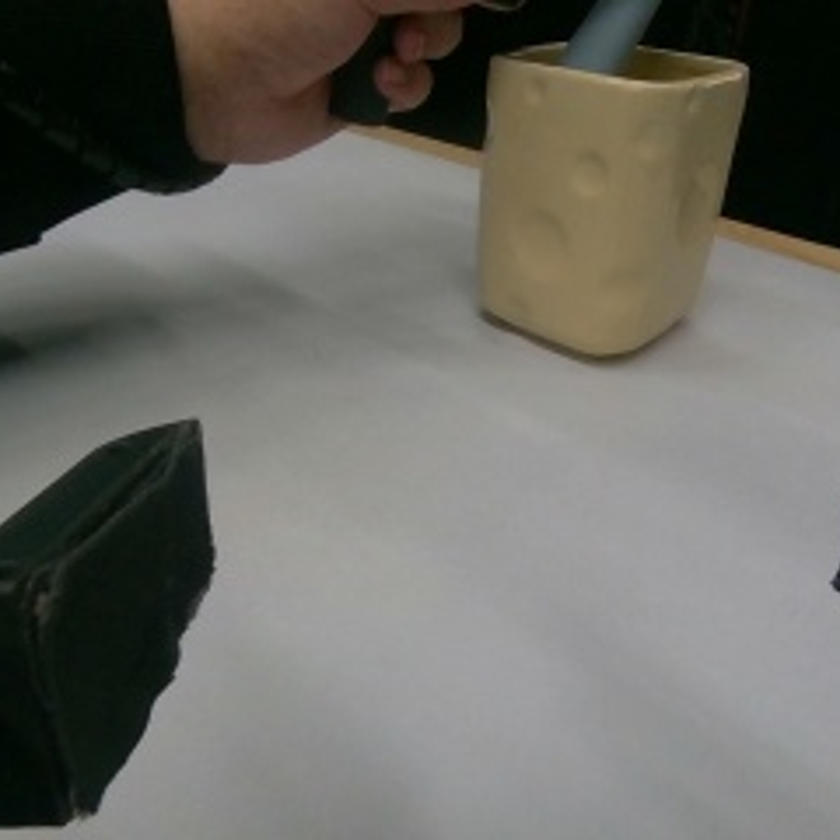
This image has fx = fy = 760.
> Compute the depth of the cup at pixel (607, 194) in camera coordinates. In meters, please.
~0.279 meters.
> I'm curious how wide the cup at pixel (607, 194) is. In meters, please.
~0.094 meters.
